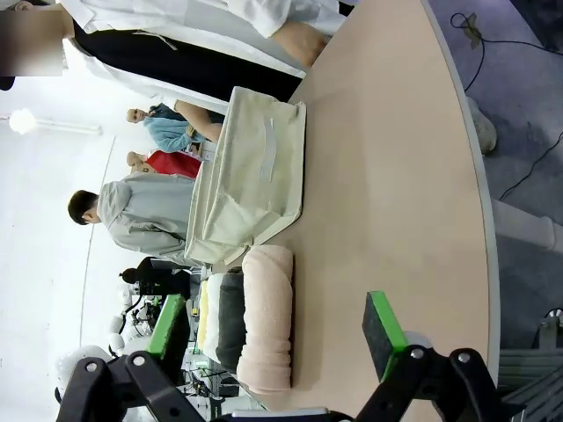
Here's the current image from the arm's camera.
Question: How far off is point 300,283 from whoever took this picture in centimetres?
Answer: 46.8cm

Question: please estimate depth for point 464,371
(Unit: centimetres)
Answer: 7.8cm

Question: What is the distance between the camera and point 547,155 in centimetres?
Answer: 81.1cm

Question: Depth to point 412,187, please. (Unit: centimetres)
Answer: 27.2cm

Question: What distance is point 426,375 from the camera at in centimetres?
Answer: 8.4cm

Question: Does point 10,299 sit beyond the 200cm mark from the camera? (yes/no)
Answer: yes

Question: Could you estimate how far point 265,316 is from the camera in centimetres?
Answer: 42.6cm

